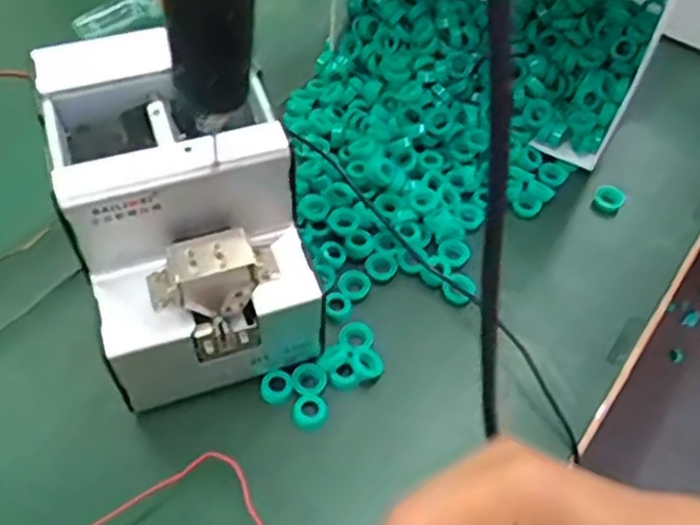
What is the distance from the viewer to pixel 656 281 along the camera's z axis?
19.82 inches

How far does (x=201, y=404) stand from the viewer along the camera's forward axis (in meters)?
0.452

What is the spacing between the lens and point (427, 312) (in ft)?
1.625

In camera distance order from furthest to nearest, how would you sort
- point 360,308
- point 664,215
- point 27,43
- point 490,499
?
point 27,43
point 664,215
point 360,308
point 490,499

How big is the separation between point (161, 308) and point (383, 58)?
1.042 ft

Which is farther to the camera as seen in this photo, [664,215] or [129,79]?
[664,215]

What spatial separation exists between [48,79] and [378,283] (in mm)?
251

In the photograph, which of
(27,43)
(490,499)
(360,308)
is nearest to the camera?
(490,499)

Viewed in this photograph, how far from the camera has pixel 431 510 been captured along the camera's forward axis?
0.241 metres

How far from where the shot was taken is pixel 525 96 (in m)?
0.573

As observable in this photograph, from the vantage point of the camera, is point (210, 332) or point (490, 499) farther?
point (210, 332)

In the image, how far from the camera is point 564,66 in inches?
22.72

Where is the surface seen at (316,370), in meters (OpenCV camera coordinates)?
(-0.022, 0.071, 0.460)

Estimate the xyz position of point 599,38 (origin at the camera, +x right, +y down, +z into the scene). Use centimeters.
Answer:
(20.1, -18.0, 56.9)

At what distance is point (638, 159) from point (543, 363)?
22.8 cm

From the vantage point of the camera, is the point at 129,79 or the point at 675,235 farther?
the point at 675,235

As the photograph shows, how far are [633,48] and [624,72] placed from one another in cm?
2.1

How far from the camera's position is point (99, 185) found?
0.367 metres

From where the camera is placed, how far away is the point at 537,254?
1.708ft

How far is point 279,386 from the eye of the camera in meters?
0.454

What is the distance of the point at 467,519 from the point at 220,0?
0.198m

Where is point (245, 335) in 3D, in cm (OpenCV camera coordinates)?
(-6.0, 4.2, 40.5)

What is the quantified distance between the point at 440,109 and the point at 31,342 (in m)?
0.356
